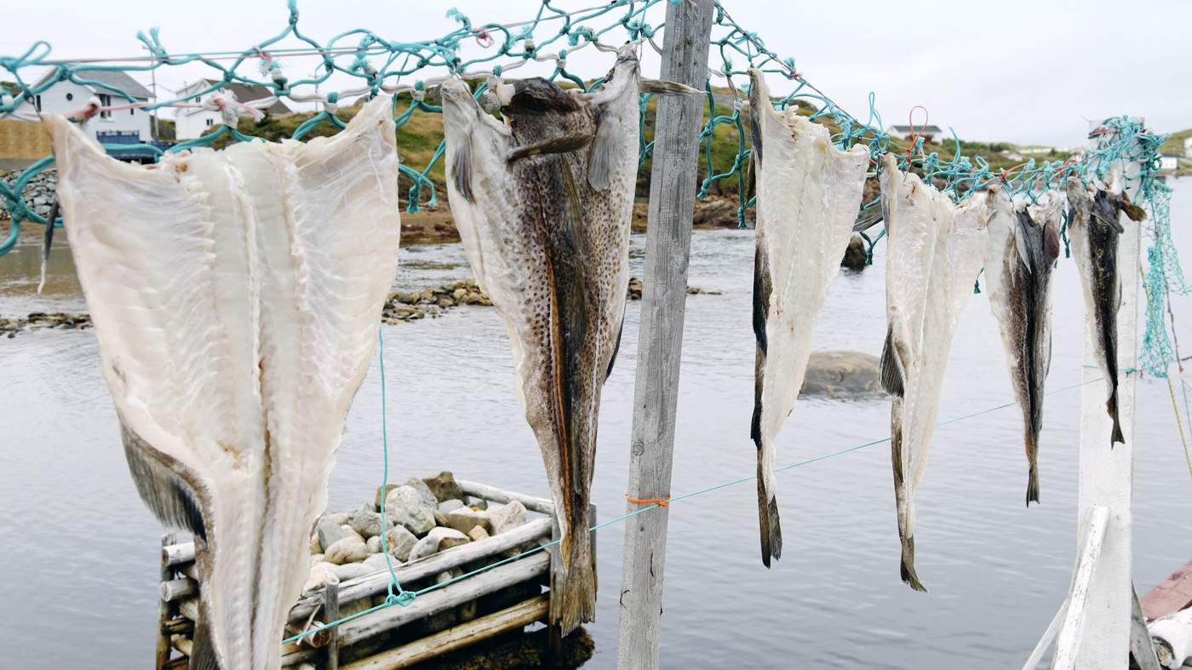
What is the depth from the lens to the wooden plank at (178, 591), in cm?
923.8
